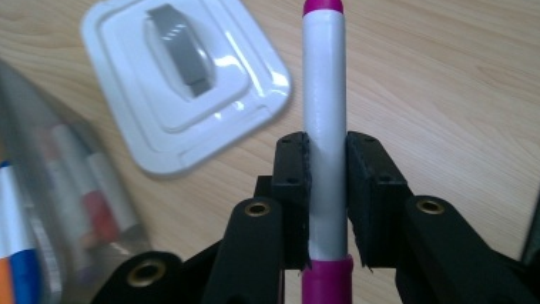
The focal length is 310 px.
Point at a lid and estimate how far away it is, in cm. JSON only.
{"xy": [193, 73], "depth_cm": 29.3}
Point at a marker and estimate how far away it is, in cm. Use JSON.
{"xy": [326, 279], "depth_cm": 8.9}
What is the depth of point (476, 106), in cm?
28.6
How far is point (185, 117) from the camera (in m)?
0.30
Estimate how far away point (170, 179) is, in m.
0.29
